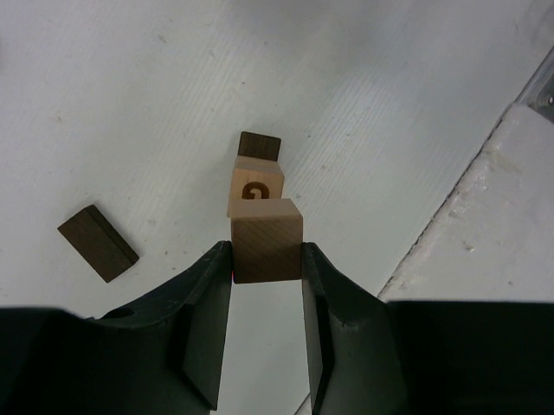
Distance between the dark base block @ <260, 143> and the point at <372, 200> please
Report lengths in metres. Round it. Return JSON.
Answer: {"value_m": 0.11}
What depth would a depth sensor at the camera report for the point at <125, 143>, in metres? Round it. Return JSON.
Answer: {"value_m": 0.27}
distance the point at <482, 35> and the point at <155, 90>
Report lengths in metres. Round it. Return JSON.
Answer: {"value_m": 0.26}
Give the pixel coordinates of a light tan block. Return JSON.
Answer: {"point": [267, 226]}
